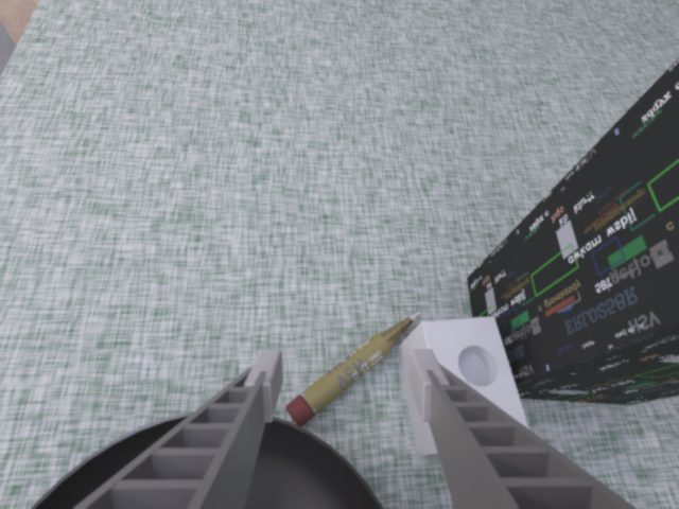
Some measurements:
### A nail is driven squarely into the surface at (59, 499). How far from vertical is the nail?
approximately 69 deg

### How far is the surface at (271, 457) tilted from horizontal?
approximately 41 deg

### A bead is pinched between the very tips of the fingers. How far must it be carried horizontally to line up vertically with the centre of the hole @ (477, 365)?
approximately 9 cm

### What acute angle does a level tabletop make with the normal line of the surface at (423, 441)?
approximately 0 deg

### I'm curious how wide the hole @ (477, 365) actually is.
approximately 2 cm

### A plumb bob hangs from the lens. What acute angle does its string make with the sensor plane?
approximately 60 deg

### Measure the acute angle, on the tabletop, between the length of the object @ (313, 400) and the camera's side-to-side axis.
approximately 39 deg

